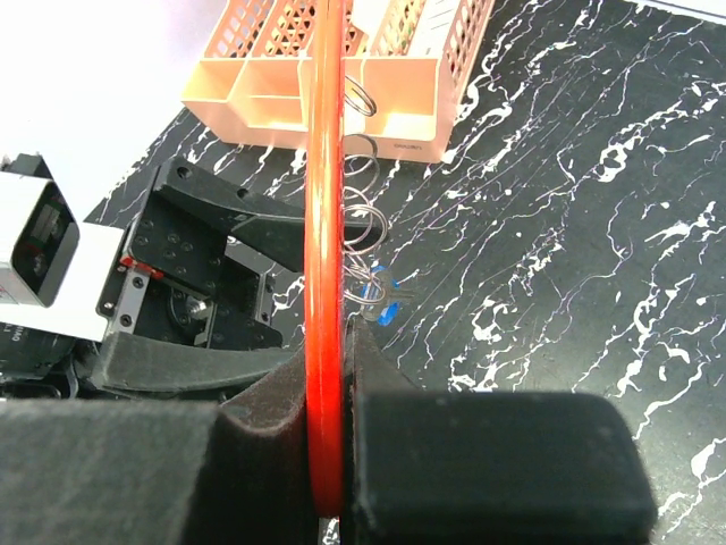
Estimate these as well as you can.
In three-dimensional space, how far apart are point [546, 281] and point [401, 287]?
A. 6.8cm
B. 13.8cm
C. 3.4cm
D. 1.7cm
B
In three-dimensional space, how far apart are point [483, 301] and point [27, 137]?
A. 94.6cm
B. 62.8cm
B
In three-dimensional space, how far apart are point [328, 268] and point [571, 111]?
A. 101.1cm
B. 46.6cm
B
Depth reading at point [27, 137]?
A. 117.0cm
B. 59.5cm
B
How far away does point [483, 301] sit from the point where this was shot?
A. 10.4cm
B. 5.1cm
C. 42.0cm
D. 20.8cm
C
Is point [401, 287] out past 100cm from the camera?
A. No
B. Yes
A
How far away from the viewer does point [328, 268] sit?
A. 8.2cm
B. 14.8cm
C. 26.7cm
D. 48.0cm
A
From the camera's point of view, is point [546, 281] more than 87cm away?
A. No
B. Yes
A
